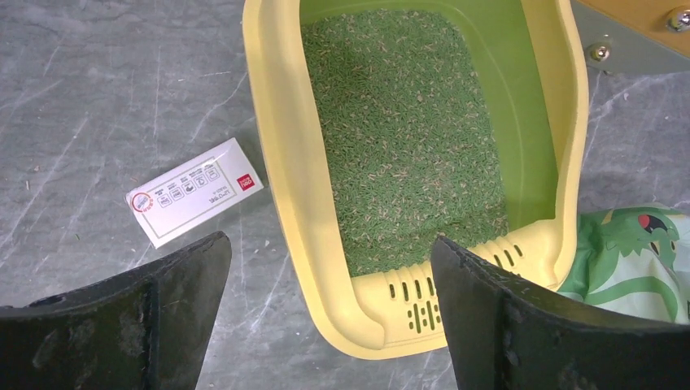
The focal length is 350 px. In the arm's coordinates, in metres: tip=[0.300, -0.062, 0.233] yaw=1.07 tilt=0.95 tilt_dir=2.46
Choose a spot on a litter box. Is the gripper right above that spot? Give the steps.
Litter box: at (374, 313)
Going straight down, the gripper lands at: (295, 225)
Offset right in the picture ~ 0.067 m
Offset up in the picture ~ -0.074 m
Picture right, in the arm's axes = (cos(yaw), sin(yaw)) = (cos(1.07), sin(1.07)) = (0.480, 0.877)
Picture up, in the arm's axes = (-sin(yaw), cos(yaw)) = (-0.877, 0.480)
Move = offset right * picture right + offset up * picture up = 0.067 * (0.480, 0.877) + (-0.074) * (-0.877, 0.480) = (0.097, 0.023) m
New position = tip + move = (0.300, -0.062) + (0.097, 0.023) = (0.397, -0.039) m
Length of the move = sqrt(0.097**2 + 0.023**2) = 0.100 m
Lined up (within 0.02 m)? 0.100 >= 0.02, so no
